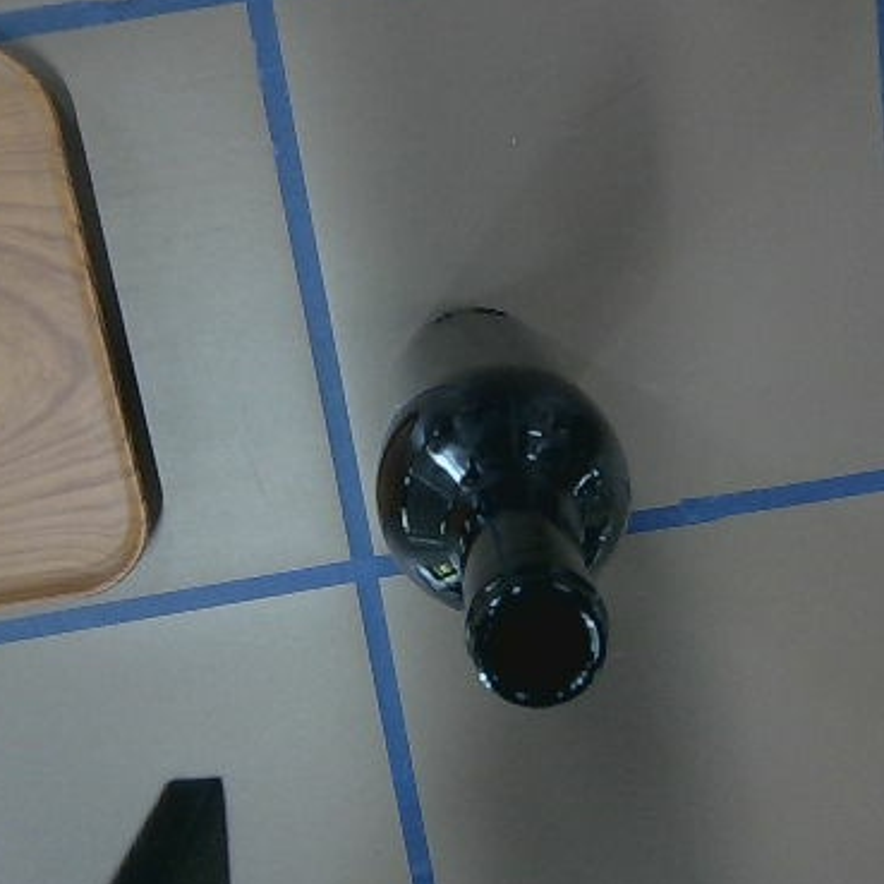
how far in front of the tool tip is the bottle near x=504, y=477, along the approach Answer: 13.3 cm
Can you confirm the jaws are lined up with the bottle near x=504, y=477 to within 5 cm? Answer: Yes
